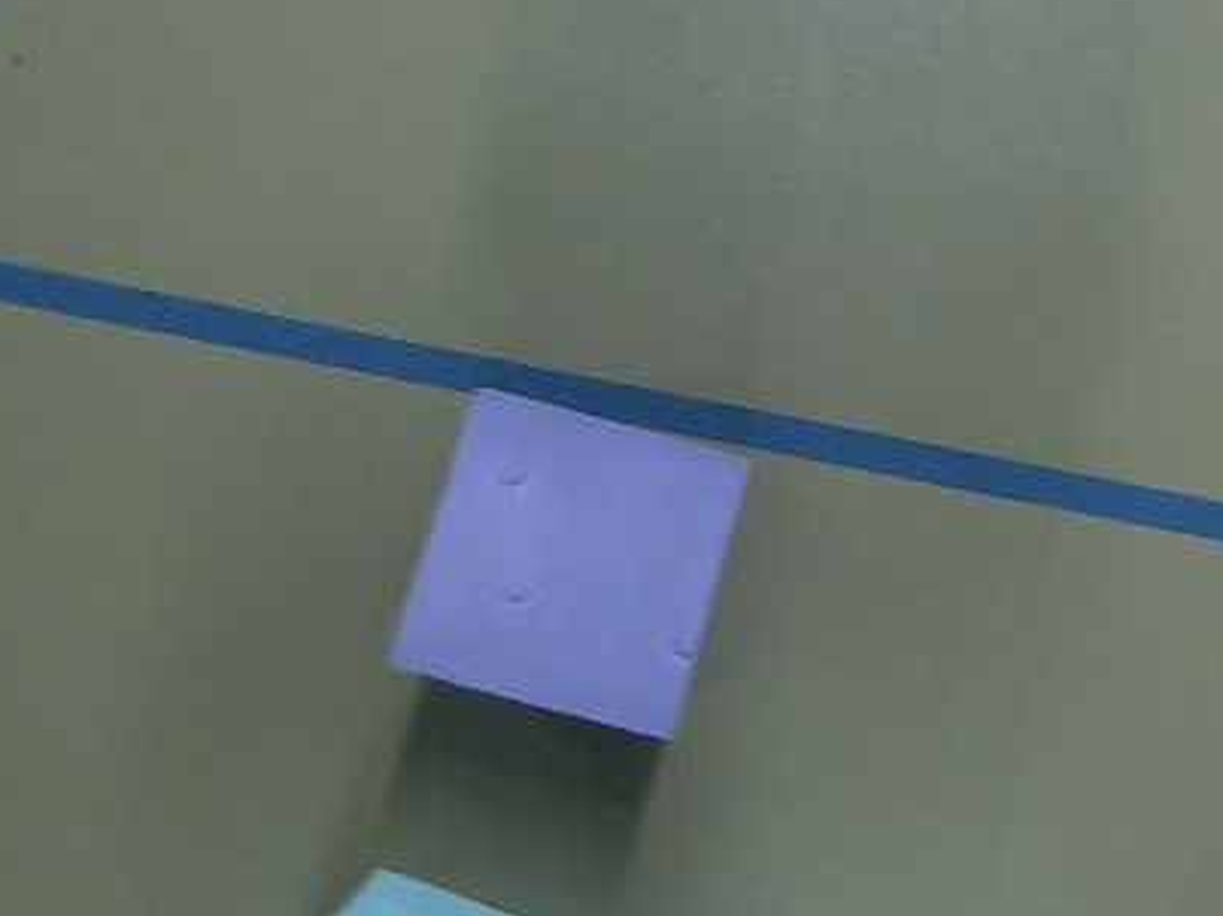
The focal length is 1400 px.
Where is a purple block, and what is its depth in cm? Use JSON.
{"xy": [569, 571], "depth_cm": 28.2}
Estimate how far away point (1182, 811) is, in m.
0.34
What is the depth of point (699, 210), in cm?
35.4
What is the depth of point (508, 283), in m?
0.35
